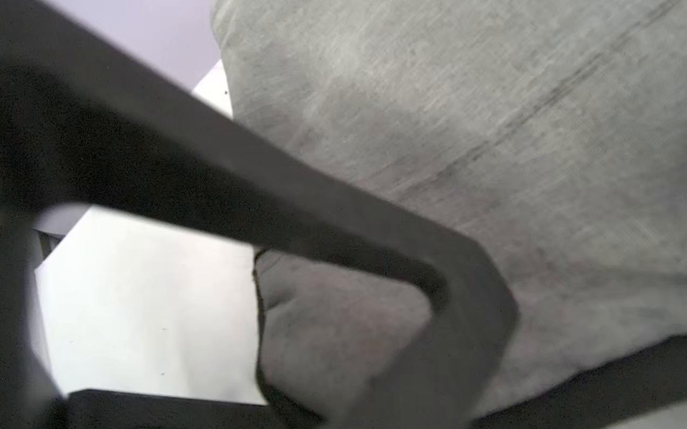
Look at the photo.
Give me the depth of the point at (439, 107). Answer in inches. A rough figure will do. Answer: Approx. 4 inches
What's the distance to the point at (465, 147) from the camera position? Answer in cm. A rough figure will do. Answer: Approx. 9 centimeters
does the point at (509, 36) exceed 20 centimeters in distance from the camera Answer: No
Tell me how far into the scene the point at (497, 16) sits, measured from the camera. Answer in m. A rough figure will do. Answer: Approx. 0.10 meters
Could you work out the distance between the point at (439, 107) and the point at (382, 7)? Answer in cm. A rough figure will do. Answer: Approx. 5 centimeters
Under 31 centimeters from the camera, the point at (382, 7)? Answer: Yes
